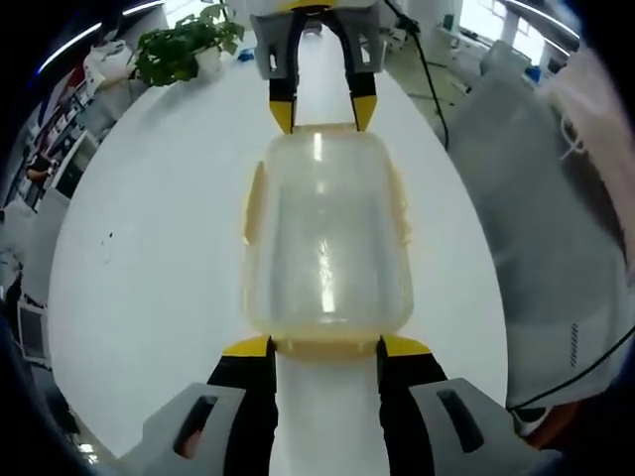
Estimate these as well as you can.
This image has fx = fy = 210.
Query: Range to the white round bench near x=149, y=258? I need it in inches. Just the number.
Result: 8.4
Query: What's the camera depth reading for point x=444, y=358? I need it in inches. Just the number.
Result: 6.2
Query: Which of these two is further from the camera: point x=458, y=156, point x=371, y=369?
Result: point x=458, y=156
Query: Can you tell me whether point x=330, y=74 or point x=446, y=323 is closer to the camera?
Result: point x=446, y=323
